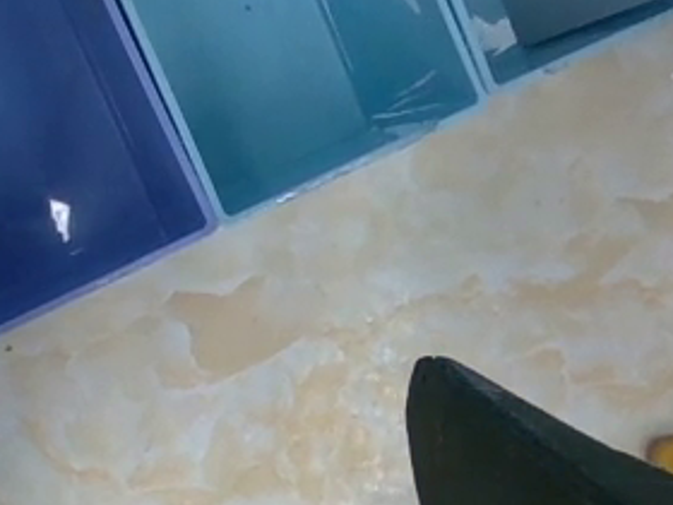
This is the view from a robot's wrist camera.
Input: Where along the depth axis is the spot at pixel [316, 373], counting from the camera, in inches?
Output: 13.1in
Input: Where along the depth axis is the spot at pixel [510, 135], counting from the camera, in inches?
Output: 13.8in
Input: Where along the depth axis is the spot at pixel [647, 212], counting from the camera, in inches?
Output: 14.5in
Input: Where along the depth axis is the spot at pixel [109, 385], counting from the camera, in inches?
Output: 12.2in
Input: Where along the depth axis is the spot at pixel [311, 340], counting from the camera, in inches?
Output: 13.1in
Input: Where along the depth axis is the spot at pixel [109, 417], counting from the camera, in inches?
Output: 12.3in
